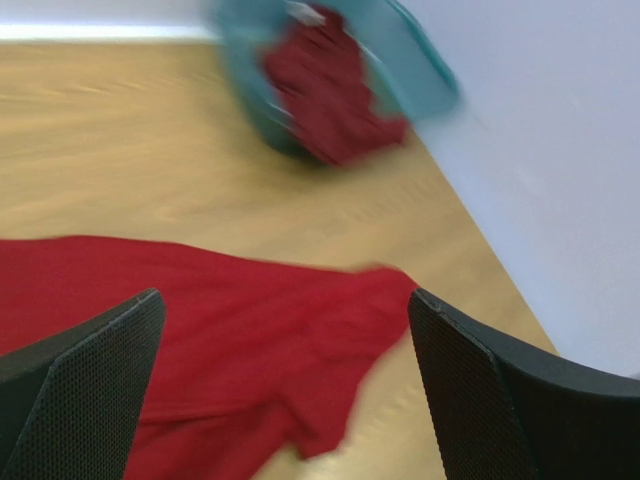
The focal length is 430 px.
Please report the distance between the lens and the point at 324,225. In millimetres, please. 529 mm.
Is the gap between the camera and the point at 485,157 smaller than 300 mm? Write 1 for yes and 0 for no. 0
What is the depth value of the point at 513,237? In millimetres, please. 665 mm.
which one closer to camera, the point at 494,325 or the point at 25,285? The point at 25,285.
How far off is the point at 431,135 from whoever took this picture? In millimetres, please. 724 mm.
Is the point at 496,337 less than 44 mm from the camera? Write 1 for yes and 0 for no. 0
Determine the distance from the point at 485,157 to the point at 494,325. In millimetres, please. 259 mm.
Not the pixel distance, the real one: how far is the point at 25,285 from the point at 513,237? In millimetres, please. 625 mm.
